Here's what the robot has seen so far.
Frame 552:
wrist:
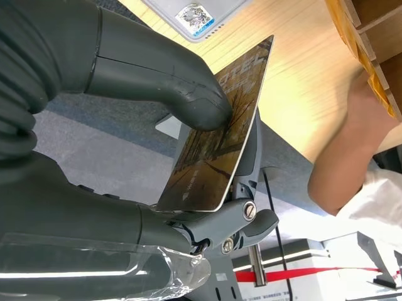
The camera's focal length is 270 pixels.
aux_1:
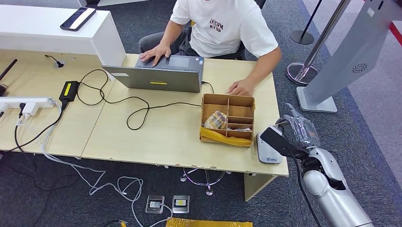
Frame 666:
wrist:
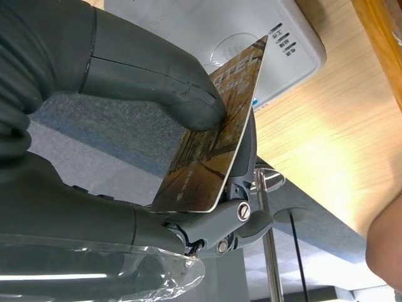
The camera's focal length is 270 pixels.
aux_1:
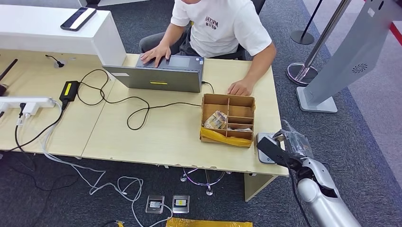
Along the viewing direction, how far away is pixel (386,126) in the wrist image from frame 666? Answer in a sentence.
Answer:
I'd estimate 0.3 m.
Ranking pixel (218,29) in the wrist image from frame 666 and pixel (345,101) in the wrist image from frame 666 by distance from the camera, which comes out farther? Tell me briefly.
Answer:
Pixel (345,101) in the wrist image from frame 666.
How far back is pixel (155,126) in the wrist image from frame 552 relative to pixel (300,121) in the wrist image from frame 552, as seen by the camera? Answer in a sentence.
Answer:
My estimate is 1.3 m.
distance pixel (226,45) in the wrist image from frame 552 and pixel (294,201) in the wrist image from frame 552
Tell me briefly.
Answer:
About 3.1 m, straight-line.
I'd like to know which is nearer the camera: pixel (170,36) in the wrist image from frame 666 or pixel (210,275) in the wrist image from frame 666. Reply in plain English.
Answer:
Pixel (170,36) in the wrist image from frame 666, by the look of it.
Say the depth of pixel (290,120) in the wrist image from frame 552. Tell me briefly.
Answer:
Close to 0.4 m.
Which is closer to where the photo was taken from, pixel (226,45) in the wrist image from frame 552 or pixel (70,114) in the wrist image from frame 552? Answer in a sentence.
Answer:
Pixel (226,45) in the wrist image from frame 552 is closest.
